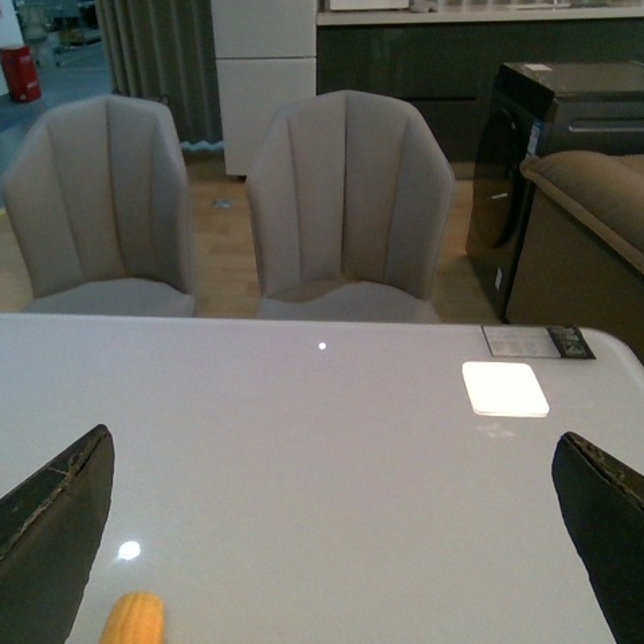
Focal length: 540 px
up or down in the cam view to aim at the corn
Down from the camera's view.
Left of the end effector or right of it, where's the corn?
That's left.
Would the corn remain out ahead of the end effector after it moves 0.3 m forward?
No.
